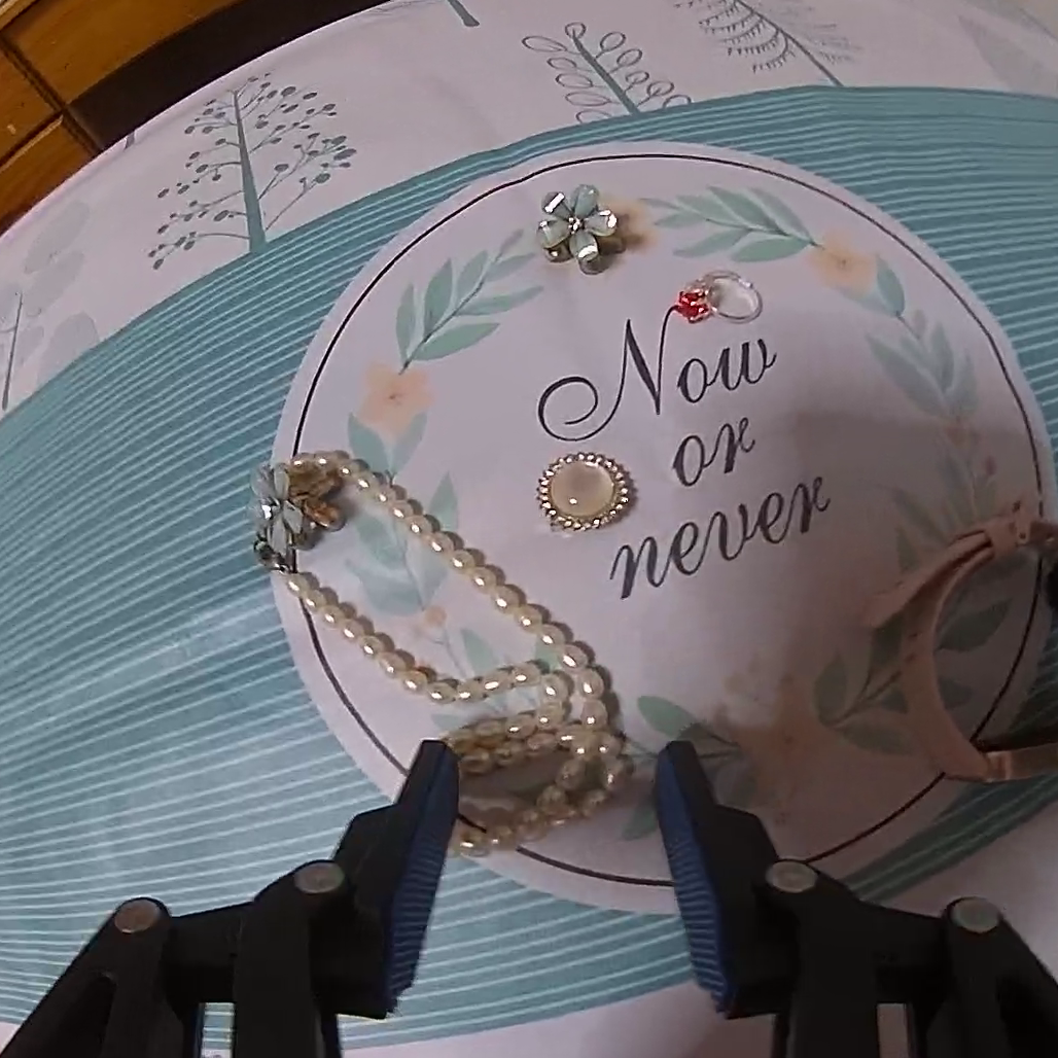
Query: I'm wondering how far the flower brooch @ (580, 230) is from the round pearl brooch @ (586, 491). Measure in inches. Return JSON.
Result: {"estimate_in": 2.7}
Query: Looking at this photo, is the watch @ (923, 647) or the flower brooch @ (580, 230) farther from where the picture was taken? Return JSON.
Result: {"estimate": "flower brooch"}
Query: Report the depth value at the round pearl brooch @ (586, 491). Measure in inches. Return JSON.
Result: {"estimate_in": 5.6}
Query: Give your best guess for how wide the round pearl brooch @ (586, 491) is. Measure in inches. Return JSON.
Result: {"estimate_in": 0.8}
